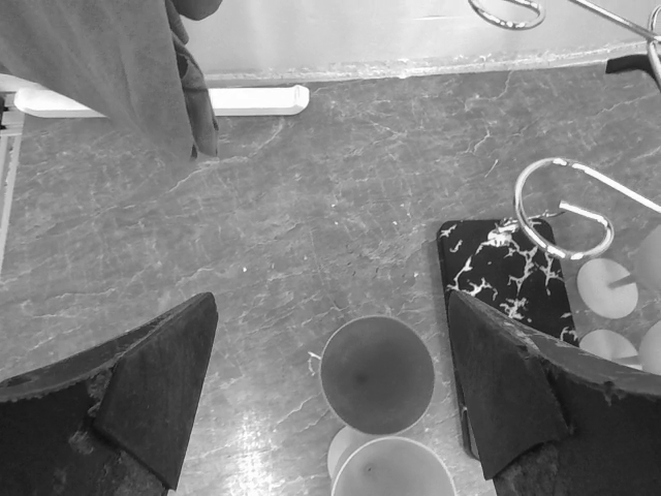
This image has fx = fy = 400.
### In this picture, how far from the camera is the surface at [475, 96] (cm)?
56.9 centimeters

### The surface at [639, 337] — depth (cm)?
46.6 centimeters

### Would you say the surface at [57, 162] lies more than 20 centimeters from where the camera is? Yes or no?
yes

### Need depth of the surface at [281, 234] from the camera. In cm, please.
48.9 centimeters

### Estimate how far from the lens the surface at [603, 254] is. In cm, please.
49.8 centimeters

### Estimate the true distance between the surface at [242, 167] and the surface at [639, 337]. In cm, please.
52.1 centimeters

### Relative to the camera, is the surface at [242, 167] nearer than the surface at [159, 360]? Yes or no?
no

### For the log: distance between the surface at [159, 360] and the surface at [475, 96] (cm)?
58.1 centimeters

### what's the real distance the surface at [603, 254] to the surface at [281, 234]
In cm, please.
40.1 centimeters

